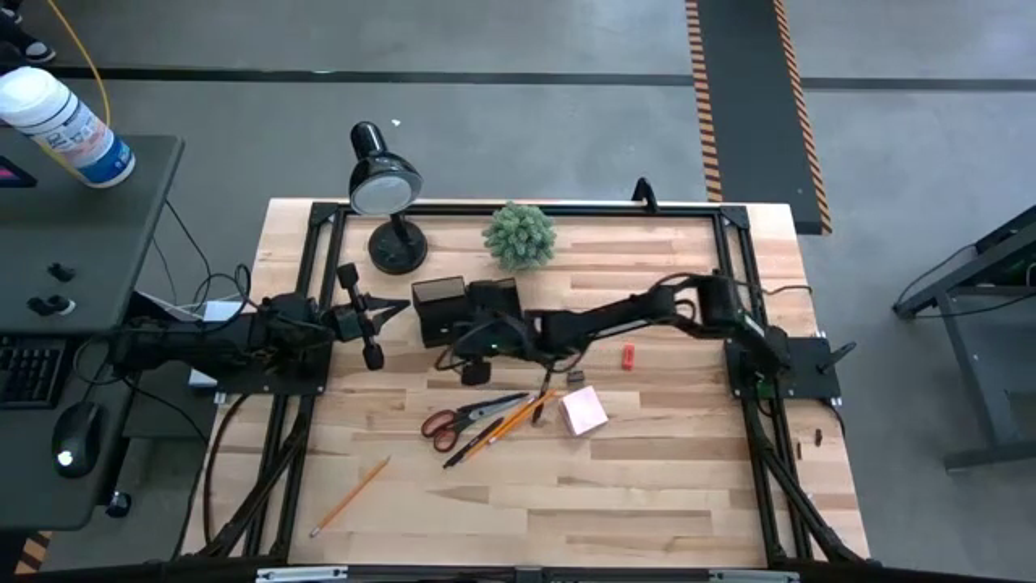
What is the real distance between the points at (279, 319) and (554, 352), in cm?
42.3
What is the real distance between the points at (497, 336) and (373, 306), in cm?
24.0
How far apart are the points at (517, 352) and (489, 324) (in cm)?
8.4
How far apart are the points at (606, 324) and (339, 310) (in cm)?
41.7
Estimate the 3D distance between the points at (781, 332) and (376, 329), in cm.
71.0
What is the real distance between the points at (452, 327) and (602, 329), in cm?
25.9
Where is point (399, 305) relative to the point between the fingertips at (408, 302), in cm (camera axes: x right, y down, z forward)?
-1.6, 0.6, -0.7
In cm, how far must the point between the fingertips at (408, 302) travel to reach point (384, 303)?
4.4
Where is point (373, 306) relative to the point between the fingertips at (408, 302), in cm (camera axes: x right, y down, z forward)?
-5.3, 0.8, -3.6
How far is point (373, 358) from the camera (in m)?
0.880
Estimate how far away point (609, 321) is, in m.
0.763
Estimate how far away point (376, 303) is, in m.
0.887
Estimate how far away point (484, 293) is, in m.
0.913
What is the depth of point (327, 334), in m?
0.859
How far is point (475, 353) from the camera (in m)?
0.881
